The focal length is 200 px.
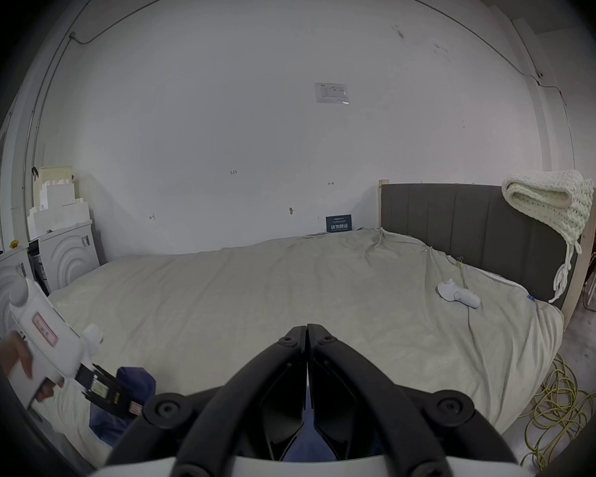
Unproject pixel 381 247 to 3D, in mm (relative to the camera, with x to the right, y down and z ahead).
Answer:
(373, 42, 832)

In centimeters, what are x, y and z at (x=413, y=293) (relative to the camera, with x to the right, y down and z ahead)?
(31.7, 15.2, 47.4)

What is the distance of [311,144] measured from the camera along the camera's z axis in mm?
1162

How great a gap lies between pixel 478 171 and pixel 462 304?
1827 mm

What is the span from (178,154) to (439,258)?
59.58 inches

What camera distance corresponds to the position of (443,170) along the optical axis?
50.39 inches

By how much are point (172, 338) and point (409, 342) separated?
53.7 cm

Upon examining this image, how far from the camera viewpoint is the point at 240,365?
32.4cm

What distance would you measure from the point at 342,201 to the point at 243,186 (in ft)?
2.09

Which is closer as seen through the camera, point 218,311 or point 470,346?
point 470,346

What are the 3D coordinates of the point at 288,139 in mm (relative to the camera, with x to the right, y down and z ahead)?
(-64, -619, 1140)

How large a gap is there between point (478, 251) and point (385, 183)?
0.82 metres

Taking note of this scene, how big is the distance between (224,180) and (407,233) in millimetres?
1093

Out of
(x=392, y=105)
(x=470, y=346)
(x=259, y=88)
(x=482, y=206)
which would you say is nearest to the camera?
(x=470, y=346)

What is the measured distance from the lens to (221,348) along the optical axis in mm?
366

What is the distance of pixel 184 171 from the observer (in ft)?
3.63

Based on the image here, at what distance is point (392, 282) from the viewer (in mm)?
552

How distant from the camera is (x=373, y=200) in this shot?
1.28m

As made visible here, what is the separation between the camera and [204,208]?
1.18 m

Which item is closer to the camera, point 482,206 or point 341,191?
point 482,206

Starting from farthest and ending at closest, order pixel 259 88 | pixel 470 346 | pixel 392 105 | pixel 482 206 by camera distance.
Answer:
pixel 392 105 → pixel 259 88 → pixel 482 206 → pixel 470 346

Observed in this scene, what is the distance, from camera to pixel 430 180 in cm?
128.9

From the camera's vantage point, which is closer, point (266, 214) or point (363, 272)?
point (363, 272)
